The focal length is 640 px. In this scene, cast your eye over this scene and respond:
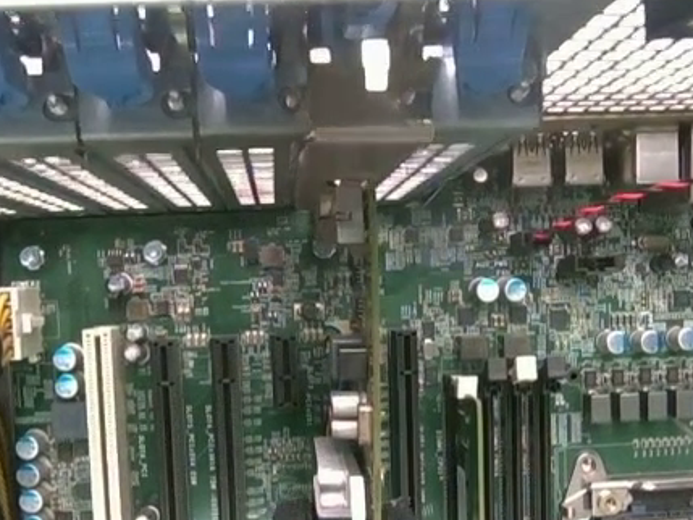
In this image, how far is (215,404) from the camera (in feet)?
0.702

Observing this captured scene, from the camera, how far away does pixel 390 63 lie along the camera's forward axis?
115 mm

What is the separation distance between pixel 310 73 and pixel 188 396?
0.138 m

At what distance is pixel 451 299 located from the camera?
226 mm

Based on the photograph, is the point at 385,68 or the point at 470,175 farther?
the point at 470,175

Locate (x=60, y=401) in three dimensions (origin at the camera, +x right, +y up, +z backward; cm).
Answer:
(-9.7, -4.8, -20.7)

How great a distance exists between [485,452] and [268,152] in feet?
0.470

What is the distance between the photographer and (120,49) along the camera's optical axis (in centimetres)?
9.8

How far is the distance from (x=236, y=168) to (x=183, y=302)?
8.5cm

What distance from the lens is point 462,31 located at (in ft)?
0.338

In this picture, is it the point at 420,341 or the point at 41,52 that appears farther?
the point at 420,341

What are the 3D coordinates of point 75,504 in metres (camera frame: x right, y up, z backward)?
(-0.094, -0.085, -0.209)

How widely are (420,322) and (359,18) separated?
13.7 cm

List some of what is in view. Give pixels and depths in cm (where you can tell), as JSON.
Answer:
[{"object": "motherboard", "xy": [202, 285], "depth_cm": 21.8}, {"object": "gpu", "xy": [344, 490]}]

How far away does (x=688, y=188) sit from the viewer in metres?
0.205

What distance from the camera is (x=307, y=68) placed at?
11.4cm

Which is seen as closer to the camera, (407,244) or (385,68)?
(385,68)

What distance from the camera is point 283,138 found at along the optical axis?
11.9 cm
